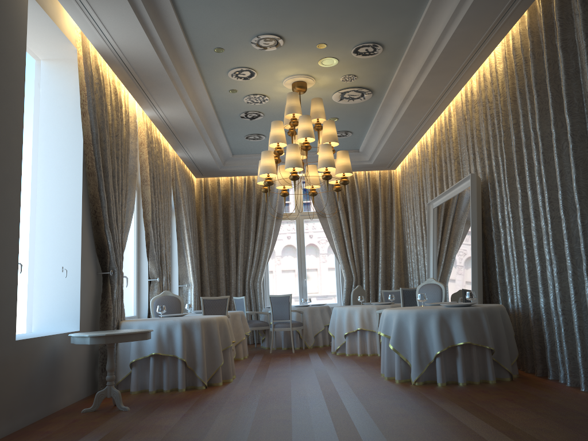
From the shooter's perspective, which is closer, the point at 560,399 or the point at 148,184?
the point at 560,399

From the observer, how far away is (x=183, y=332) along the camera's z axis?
6.11 metres

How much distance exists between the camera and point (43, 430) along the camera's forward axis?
4337mm

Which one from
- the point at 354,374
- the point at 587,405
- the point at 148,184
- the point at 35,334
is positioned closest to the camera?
the point at 587,405

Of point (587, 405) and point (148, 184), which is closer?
point (587, 405)

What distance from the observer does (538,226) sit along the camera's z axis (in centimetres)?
587

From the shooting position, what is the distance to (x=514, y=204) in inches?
254

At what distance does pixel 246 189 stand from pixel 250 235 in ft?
3.79

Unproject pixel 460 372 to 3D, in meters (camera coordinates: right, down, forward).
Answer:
(1.82, 1.67, 5.58)

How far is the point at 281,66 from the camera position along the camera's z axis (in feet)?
24.0

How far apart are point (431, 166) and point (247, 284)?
16.6 feet

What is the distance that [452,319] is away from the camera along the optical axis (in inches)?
224

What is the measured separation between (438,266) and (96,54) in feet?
20.2

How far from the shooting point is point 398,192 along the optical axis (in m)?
12.8

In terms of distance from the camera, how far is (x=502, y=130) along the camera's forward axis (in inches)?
261

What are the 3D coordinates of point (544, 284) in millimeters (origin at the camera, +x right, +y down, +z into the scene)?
(2835, 726, 5774)

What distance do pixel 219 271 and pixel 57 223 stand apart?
6.38 m

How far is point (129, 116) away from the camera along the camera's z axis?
26.0ft

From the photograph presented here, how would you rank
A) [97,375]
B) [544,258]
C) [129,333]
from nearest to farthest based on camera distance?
[129,333] → [544,258] → [97,375]

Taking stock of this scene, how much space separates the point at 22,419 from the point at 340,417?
9.16ft

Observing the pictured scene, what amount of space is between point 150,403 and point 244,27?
446 cm

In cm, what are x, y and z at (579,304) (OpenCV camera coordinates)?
(281, 82, 501)

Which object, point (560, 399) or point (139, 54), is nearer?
point (560, 399)
